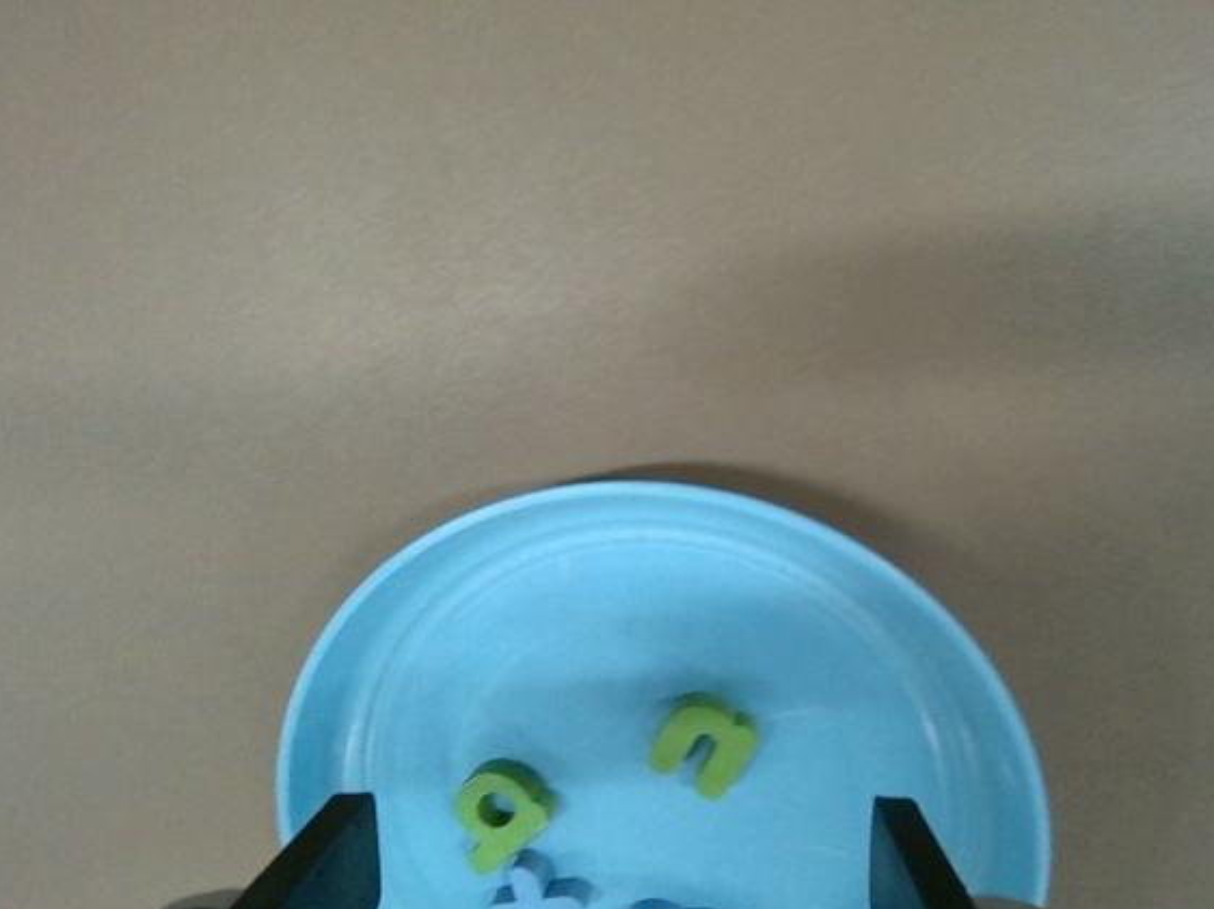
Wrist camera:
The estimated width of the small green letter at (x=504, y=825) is 2.6 centimeters.
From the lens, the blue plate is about 22.6 centimeters away.
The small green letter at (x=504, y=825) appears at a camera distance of 23.4 centimeters.
